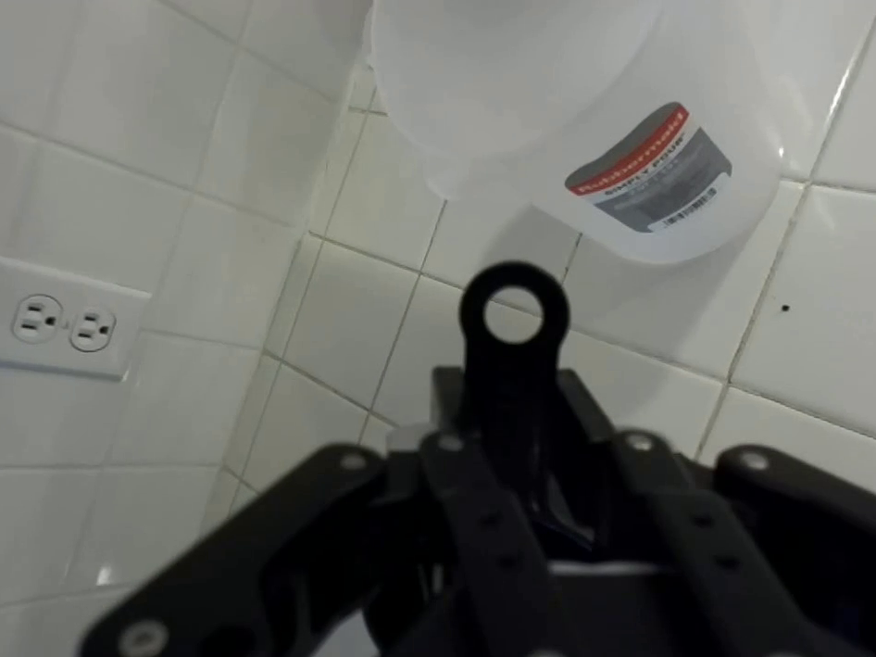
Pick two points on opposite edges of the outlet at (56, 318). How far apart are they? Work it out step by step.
Real size ≈ 7.0 cm
Endpoints: (44, 369), (68, 272)
Size in pixels = √((68 - 44)² + (369 - 272)²) = 100 px
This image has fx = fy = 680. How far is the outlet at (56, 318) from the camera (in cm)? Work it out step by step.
Depth = focal length · real size / size in pixels = 680 · 7.0 / 100 = 47.6 cm
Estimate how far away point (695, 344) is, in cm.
37.9
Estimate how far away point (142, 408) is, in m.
0.539
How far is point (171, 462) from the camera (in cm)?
57.8
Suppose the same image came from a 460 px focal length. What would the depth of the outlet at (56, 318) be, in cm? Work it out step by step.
Depth = focal length · real size / size in pixels = 460 · 7.0 / 100 = 32.2 cm
